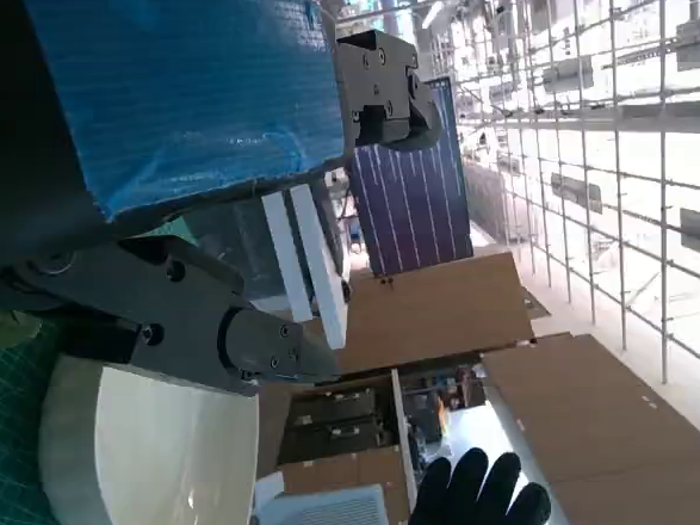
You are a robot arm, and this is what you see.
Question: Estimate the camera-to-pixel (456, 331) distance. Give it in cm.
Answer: 282.7

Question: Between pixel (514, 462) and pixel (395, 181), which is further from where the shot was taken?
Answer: pixel (395, 181)

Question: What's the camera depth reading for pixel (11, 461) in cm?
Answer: 23.0

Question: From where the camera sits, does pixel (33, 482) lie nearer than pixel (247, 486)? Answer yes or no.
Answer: Yes.

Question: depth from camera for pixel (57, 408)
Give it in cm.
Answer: 24.3

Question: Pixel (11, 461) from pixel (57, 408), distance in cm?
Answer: 3.0

